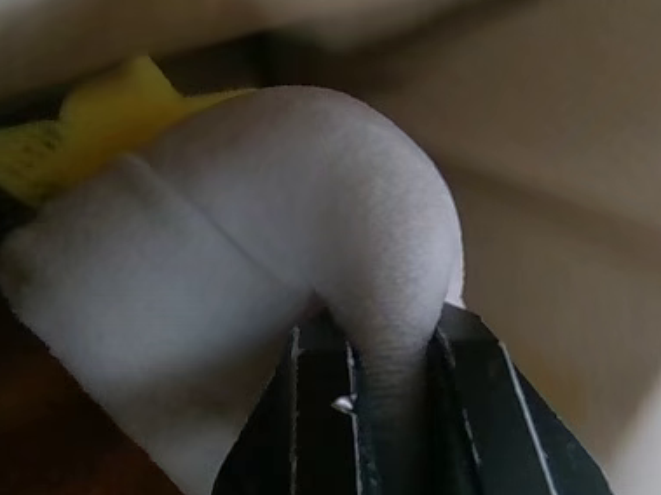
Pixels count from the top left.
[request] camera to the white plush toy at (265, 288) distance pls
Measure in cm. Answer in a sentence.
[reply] In camera coordinates, the white plush toy at (265, 288) has a depth of 9.2 centimeters.
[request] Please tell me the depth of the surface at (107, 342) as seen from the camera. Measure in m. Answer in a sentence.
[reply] The camera is separated from the surface at (107, 342) by 0.098 meters.
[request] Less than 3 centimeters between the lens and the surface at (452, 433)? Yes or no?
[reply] No.
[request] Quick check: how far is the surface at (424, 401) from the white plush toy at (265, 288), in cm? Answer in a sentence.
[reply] The vector from the surface at (424, 401) to the white plush toy at (265, 288) has a length of 2.6 centimeters.
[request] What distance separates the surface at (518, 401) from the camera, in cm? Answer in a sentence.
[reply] The distance between the lens and the surface at (518, 401) is 7.1 centimeters.
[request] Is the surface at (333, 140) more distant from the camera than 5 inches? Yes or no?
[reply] No.
